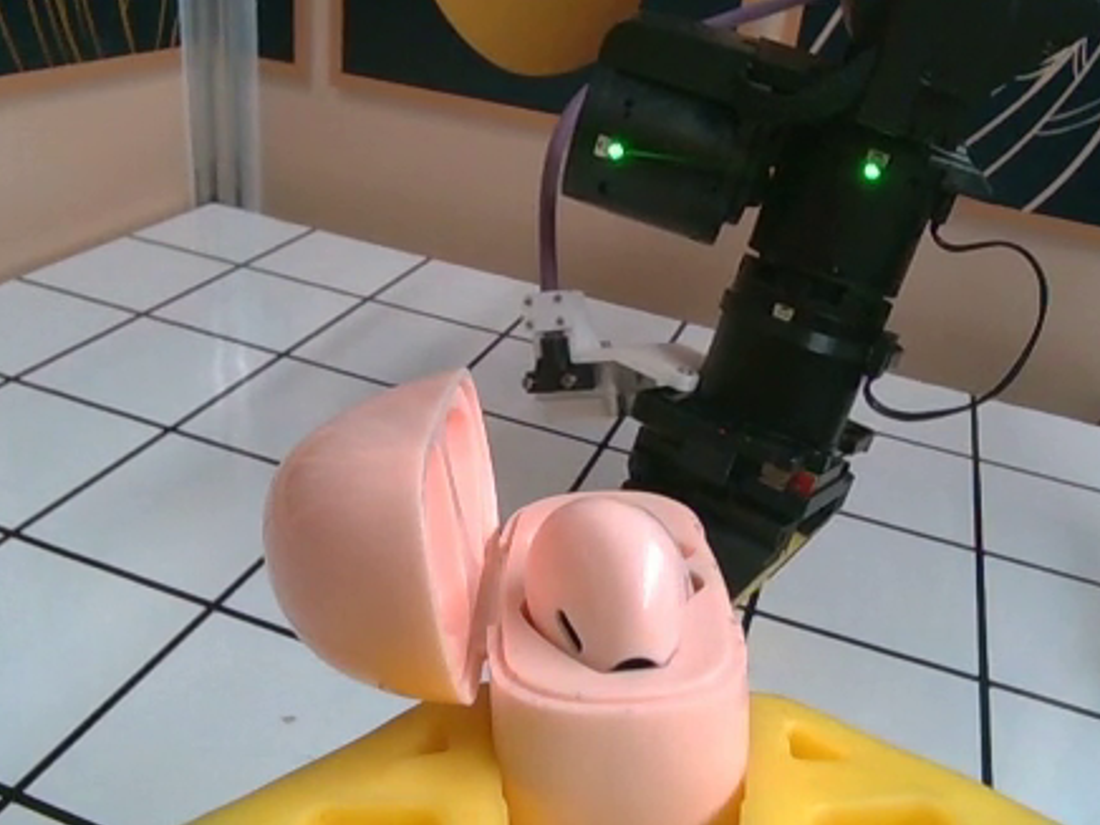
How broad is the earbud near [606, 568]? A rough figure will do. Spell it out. Thirteen millimetres
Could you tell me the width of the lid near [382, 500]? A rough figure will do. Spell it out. Nineteen millimetres
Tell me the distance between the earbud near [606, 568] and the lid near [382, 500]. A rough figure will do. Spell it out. Seventeen millimetres
